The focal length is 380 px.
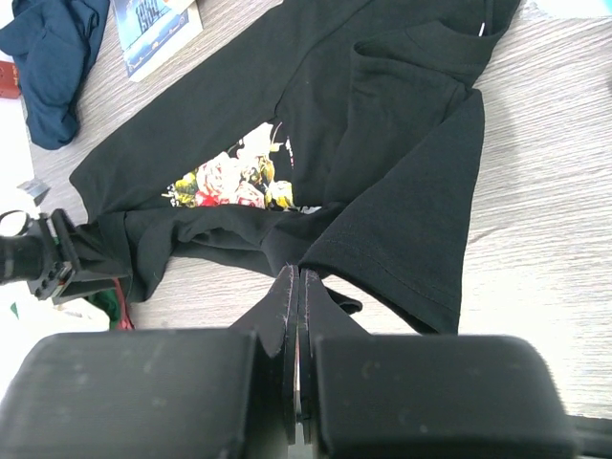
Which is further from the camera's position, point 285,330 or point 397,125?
point 397,125

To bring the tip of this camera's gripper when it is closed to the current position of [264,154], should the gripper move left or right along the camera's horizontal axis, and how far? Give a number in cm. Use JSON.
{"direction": "left", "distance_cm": 4.6}

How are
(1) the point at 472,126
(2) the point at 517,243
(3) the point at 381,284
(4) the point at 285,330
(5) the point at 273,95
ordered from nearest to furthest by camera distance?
(4) the point at 285,330 < (3) the point at 381,284 < (1) the point at 472,126 < (2) the point at 517,243 < (5) the point at 273,95

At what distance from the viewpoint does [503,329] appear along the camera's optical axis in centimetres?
30.8

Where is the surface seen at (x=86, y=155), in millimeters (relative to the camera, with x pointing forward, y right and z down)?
(637, -379, -126)

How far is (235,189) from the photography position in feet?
1.481

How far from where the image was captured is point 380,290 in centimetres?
15.2

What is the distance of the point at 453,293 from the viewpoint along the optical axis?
175 mm

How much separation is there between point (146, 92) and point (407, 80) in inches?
15.26

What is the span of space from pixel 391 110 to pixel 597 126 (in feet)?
0.495

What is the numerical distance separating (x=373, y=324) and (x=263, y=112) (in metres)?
0.256

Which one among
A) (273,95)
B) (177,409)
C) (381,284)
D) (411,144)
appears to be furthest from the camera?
(273,95)

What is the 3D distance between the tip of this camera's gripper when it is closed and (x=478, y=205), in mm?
219

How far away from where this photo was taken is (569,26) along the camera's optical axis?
10.50 inches

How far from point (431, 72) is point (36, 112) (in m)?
0.617

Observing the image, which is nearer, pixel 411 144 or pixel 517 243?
pixel 517 243

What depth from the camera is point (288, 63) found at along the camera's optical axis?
0.391 m

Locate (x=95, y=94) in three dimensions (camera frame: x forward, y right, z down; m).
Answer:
(0.602, -0.345, -0.219)

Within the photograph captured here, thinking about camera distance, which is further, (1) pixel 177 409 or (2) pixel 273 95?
(2) pixel 273 95

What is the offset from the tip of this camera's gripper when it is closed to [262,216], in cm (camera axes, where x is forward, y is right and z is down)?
(24.7, -4.5, -3.1)

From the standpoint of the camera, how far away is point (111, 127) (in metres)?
0.587

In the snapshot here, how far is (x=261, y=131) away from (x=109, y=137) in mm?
303

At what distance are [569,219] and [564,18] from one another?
0.477 ft

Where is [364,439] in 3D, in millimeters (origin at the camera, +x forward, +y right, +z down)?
(29, 5, 17)

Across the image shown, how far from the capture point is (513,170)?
29.4 cm

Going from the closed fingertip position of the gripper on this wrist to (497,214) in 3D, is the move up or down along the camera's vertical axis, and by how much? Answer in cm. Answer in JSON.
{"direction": "up", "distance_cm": 3.0}

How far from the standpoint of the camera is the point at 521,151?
290 millimetres
